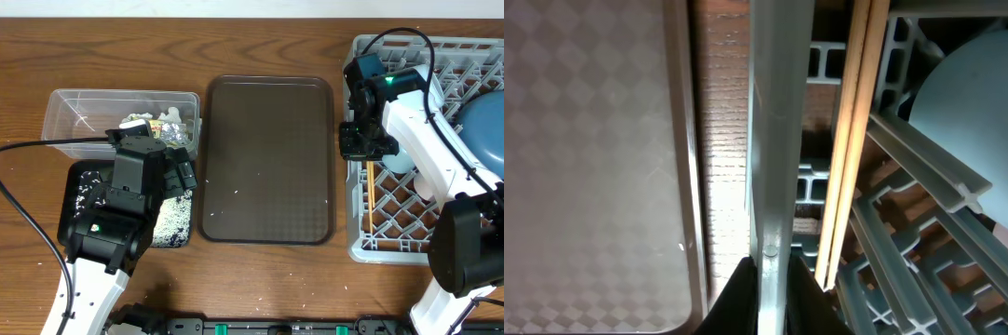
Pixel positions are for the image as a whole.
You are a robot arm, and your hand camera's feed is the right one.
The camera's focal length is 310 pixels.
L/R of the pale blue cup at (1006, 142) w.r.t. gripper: Right.
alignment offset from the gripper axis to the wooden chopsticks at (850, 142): Right: 41 mm, then up: 20 mm.
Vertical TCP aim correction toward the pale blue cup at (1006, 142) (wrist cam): Up.
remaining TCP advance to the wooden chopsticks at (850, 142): 71 mm.
